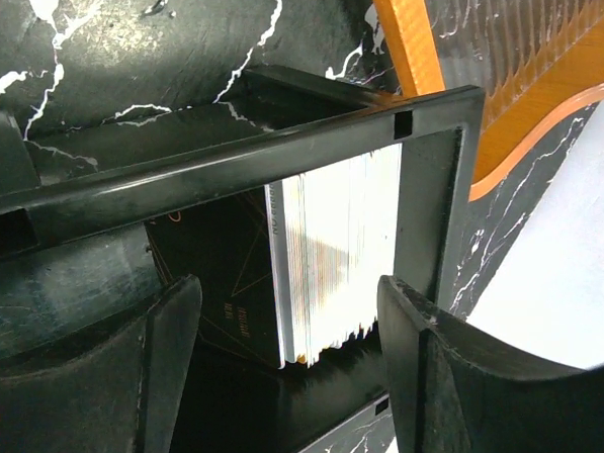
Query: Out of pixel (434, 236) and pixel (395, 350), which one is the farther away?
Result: pixel (434, 236)
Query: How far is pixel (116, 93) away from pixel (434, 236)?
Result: ~11.7 cm
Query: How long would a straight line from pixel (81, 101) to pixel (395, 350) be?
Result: ~12.2 cm
